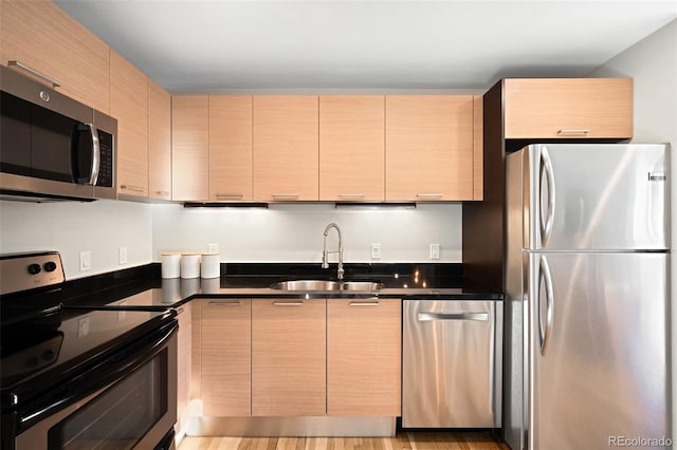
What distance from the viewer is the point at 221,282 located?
9.11 feet

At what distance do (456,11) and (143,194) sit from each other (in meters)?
1.91

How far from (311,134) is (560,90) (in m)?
1.52

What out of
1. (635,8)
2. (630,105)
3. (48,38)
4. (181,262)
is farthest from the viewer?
(181,262)

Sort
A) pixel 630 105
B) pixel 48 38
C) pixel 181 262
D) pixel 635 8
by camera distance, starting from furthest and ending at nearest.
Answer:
pixel 181 262 > pixel 630 105 > pixel 635 8 > pixel 48 38

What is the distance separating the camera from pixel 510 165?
7.64ft

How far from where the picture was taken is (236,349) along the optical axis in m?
2.43

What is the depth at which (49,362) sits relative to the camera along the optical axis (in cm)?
115

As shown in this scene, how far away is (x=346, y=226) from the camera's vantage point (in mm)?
3072

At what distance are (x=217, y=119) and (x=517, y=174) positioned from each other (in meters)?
1.89

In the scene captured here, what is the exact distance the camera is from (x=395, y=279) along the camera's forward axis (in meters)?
2.96

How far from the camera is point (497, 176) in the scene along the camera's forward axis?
7.98ft

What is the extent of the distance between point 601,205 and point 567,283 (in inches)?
17.1

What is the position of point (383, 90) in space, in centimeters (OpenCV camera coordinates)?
(33, -100, 304)

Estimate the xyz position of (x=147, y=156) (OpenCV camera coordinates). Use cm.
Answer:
(-111, -40, 239)

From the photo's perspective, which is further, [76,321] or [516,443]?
[516,443]

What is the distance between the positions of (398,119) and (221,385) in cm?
199

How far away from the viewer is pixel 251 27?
2109 millimetres

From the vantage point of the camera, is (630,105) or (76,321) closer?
(76,321)

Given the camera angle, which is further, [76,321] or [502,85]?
[502,85]

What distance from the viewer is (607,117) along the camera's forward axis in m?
2.38

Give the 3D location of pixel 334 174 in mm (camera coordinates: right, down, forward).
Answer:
(-24, -332, 2705)

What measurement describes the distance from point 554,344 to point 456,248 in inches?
41.6
